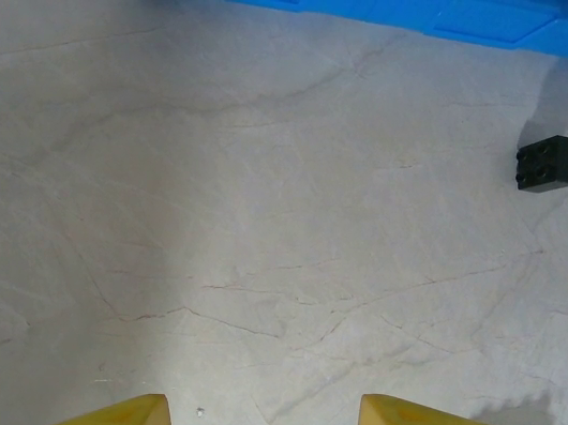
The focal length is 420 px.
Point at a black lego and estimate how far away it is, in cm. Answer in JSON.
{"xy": [546, 163], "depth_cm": 28.4}
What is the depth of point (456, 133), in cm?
29.6
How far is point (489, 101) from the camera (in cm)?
30.5
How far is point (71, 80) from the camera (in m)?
0.23
